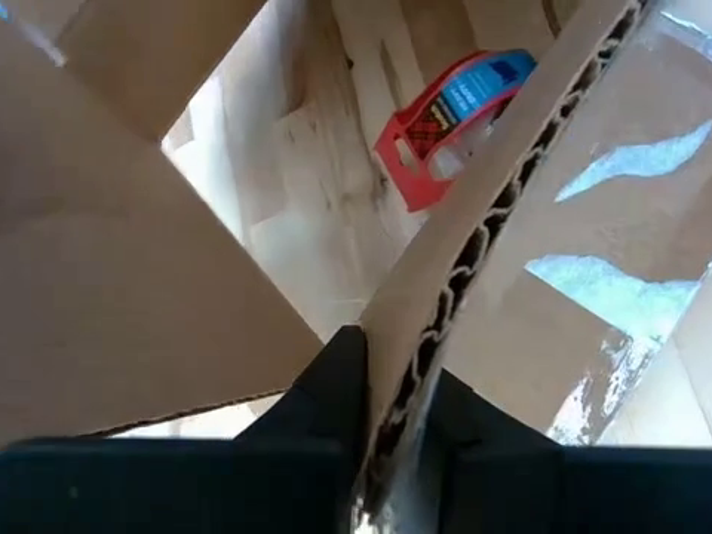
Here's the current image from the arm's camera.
Question: What's the depth of the point at (328, 356) in this frame? (in cm) Format: JSON
Answer: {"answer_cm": 8.8}

Question: What's the depth of the point at (402, 380) in this frame? (in cm) Format: JSON
Answer: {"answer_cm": 7.7}

Question: Depth estimate for the point at (543, 411), please. (in cm) Format: JSON
Answer: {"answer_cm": 27.7}

